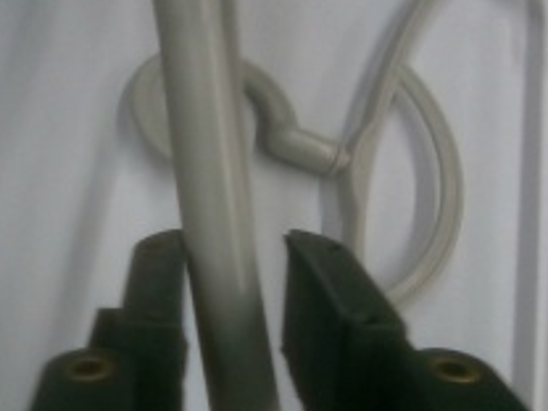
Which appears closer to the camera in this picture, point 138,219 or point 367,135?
point 138,219

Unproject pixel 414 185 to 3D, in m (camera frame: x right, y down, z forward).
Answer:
(0.056, -0.008, 0.248)

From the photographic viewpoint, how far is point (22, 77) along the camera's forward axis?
19.3cm

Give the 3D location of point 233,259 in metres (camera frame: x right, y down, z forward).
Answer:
(-0.007, 0.010, 0.101)

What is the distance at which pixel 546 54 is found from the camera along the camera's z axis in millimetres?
315

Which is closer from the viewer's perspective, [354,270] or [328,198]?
[354,270]

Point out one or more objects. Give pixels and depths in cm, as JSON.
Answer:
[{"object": "bar", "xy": [206, 146], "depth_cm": 9.9}]

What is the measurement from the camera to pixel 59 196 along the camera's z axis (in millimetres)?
183

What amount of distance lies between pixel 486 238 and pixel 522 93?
3.35 inches

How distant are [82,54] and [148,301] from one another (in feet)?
0.501

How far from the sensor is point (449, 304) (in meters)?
0.233

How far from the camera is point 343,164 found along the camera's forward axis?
22.2 centimetres

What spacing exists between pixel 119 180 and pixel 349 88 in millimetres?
110

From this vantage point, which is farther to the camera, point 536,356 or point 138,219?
point 536,356

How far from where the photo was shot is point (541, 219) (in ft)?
0.886

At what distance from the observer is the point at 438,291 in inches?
9.20

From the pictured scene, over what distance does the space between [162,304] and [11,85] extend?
14.4 cm

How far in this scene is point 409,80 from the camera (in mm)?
264
